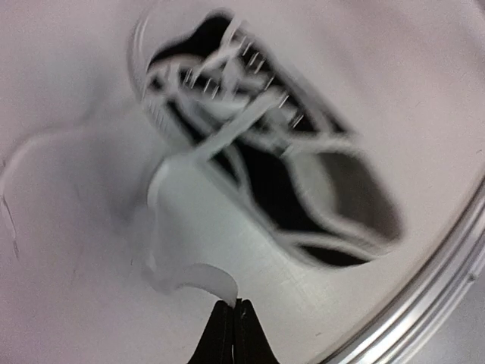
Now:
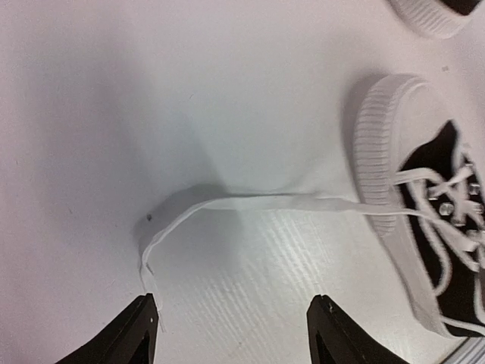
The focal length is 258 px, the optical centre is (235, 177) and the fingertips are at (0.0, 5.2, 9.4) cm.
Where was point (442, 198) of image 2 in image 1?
[206, 79]
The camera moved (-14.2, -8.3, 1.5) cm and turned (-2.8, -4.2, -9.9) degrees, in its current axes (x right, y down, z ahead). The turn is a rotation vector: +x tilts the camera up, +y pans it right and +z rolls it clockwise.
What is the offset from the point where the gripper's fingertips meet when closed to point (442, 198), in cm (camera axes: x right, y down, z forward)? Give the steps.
Match in image 1: (206, 79)
Lens distortion: too large to triangulate
Depth by eye ~ 13.3 cm
Right of the camera ~ 13.8 cm
Down from the camera ~ 1.4 cm
From the fingertips = (right, down, depth) - fingertips = (13.8, 1.4, 13.3) - (0.0, 5.2, 9.4) = (13.8, -3.8, 3.9) cm
Would the fingertips close on that exact spot? no
